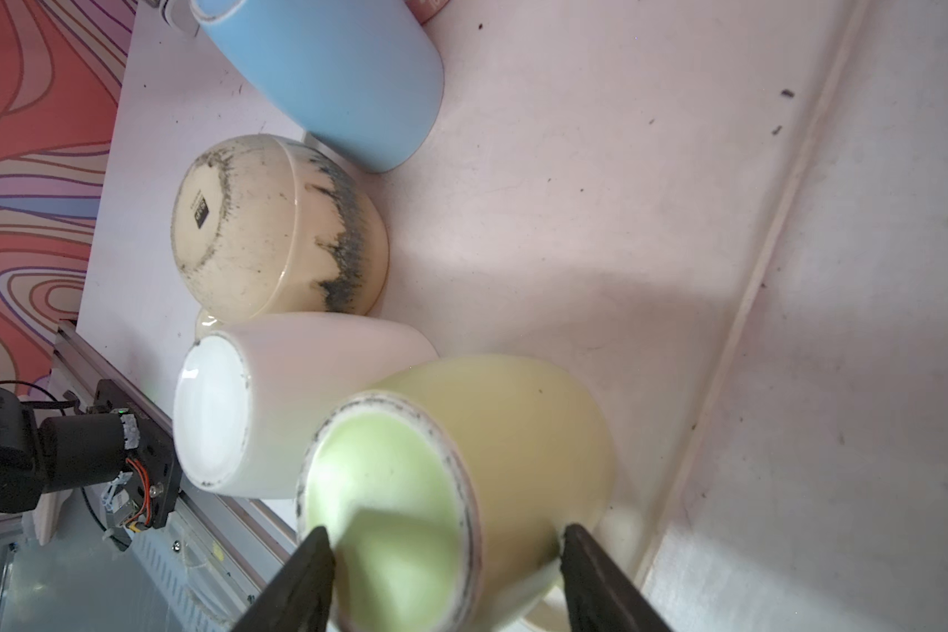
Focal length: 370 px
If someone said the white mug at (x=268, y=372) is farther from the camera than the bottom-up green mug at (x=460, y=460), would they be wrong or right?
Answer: right
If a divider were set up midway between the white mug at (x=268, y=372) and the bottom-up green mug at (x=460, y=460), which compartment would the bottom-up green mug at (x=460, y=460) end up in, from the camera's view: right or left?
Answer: right
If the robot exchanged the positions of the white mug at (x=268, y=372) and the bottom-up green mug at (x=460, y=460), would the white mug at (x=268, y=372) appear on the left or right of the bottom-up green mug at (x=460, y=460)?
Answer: right
